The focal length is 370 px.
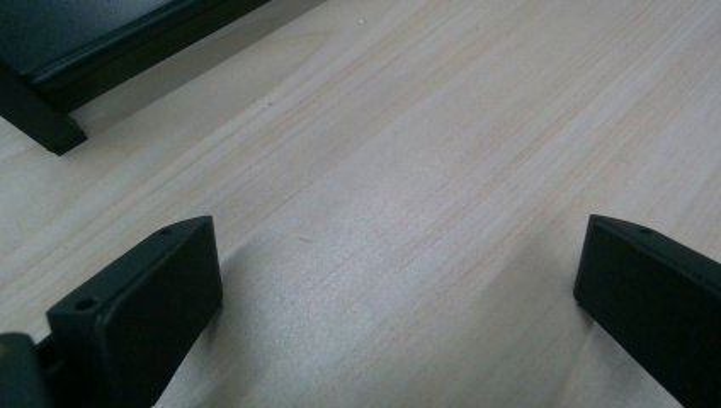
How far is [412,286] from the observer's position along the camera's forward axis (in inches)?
5.26

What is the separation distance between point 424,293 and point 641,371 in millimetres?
72

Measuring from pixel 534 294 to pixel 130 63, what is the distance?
0.203 metres

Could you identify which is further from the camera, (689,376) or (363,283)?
(363,283)

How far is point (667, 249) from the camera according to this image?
7.6 cm

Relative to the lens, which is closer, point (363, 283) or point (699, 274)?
point (699, 274)

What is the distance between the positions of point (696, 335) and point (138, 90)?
0.716ft

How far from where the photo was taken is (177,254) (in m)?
0.079

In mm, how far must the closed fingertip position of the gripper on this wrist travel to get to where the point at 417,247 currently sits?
31

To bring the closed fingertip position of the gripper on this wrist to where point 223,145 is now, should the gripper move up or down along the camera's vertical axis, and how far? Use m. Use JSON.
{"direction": "up", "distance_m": 0.034}

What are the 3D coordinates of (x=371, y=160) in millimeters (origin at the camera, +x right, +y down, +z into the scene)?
(5, -19, 158)

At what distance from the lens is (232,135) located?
16.5 cm

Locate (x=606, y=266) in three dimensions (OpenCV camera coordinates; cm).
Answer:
(5.9, 1.5, 8.8)

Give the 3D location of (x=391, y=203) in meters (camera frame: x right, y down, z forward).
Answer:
(0.012, -0.001, 0.149)

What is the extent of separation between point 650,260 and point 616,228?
11 mm

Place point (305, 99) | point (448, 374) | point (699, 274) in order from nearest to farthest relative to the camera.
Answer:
1. point (699, 274)
2. point (448, 374)
3. point (305, 99)

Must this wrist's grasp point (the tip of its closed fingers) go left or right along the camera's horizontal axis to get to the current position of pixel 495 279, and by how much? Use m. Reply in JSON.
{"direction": "right", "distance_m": 0.040}

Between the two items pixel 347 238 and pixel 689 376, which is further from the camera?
pixel 347 238

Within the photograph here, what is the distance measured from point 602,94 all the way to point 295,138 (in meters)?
0.146

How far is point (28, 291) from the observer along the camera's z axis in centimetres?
13.4

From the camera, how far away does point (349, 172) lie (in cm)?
15.6

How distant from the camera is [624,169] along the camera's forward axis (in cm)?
15.6

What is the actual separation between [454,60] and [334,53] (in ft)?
0.201

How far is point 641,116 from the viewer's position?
0.551 feet

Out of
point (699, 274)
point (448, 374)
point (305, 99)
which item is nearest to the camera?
point (699, 274)

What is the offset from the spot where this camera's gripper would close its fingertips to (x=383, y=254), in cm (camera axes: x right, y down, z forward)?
(-0.1, 1.1, 2.6)

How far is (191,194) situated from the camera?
15.2 cm
